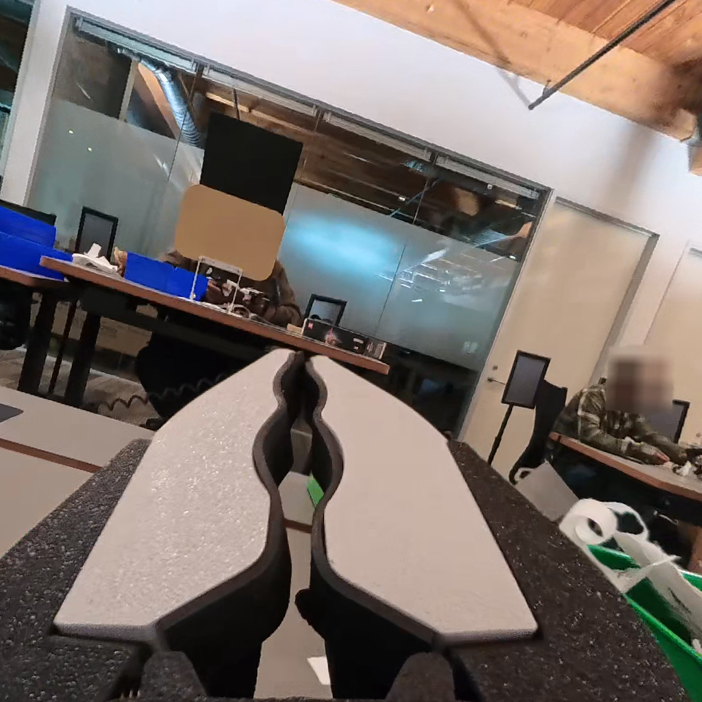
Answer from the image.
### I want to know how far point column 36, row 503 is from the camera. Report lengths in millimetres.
343

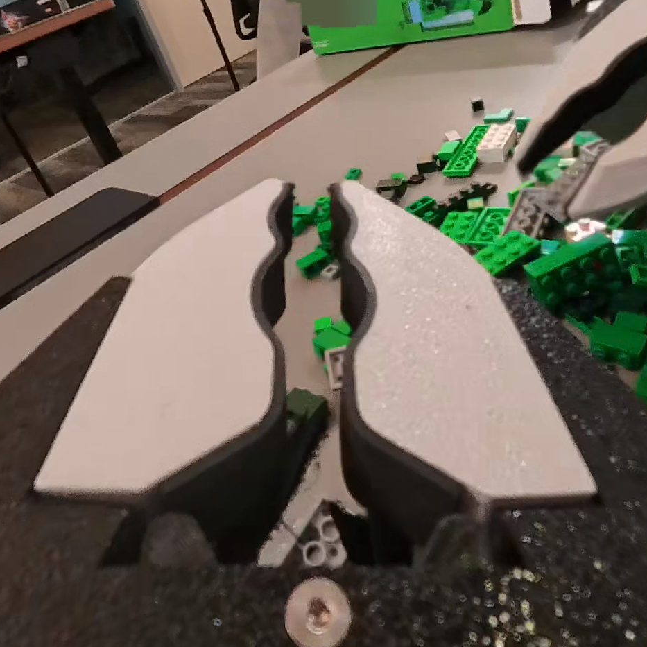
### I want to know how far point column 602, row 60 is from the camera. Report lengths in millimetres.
196

